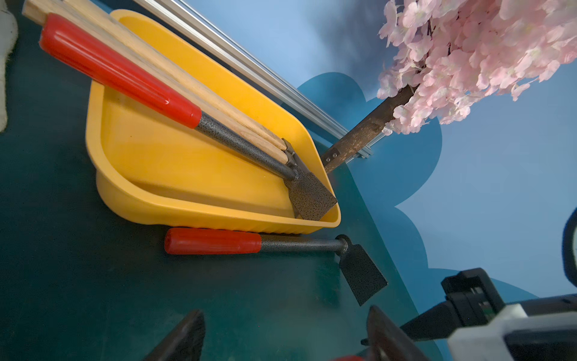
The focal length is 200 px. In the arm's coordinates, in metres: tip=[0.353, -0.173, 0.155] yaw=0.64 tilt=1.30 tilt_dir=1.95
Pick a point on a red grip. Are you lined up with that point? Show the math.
Red grip: pixel (65, 40)
Going straight down, the gripper lands at: (172, 347)
Gap right in the image ≈ -0.153 m
Gap up in the image ≈ 0.134 m
Image right, in the arm's axes = (cos(yaw), sin(yaw)) = (cos(0.64), sin(0.64)) = (0.802, 0.597)
Image up, in the arm's axes = (-sin(yaw), cos(yaw)) = (-0.597, 0.802)
Move = gap right × image right + gap up × image up = -0.153 × (0.802, 0.597) + 0.134 × (-0.597, 0.802) = (-0.203, 0.016) m
Target = tip + move = (0.353, -0.173) + (-0.203, 0.016) = (0.150, -0.157) m
Length of the move = √((-0.203)² + 0.016²) = 0.204 m
Lined up (within 0.02 m)? 0.204 ≥ 0.02, so no
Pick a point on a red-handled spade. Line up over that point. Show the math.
Red-handled spade: pixel (185, 241)
Going straight down, the gripper lands at: (172, 347)
Gap right in the image ≈ -0.025 m (as if seen from straight overhead; perspective puts the point's pixel right of the landing spot)
Gap up in the image ≈ 0.076 m
Image right, in the arm's axes = (cos(yaw), sin(yaw)) = (cos(0.64), sin(0.64)) = (0.802, 0.597)
Image up, in the arm's axes = (-sin(yaw), cos(yaw)) = (-0.597, 0.802)
Move = gap right × image right + gap up × image up = -0.025 × (0.802, 0.597) + 0.076 × (-0.597, 0.802) = (-0.065, 0.046) m
Target = tip + move = (0.353, -0.173) + (-0.065, 0.046) = (0.288, -0.127) m
Length of the move = √((-0.065)² + 0.046²) = 0.080 m
Already lined up (within 0.02 m)? 0.080 ≥ 0.02, so no
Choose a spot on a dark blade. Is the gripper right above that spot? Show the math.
Dark blade: pixel (365, 280)
Going straight down, the gripper lands at: (172, 347)
Gap right in the image ≈ 0.278 m
Gap up in the image ≈ 0.110 m
Image right, in the arm's axes = (cos(yaw), sin(yaw)) = (cos(0.64), sin(0.64)) = (0.802, 0.597)
Image up, in the arm's axes = (-sin(yaw), cos(yaw)) = (-0.597, 0.802)
Move = gap right × image right + gap up × image up = 0.278 × (0.802, 0.597) + 0.110 × (-0.597, 0.802) = (0.157, 0.254) m
Target = tip + move = (0.353, -0.173) + (0.157, 0.254) = (0.510, 0.081) m
Length of the move = √(0.157² + 0.254²) = 0.299 m
Lined up (within 0.02 m)? 0.299 ≥ 0.02, so no
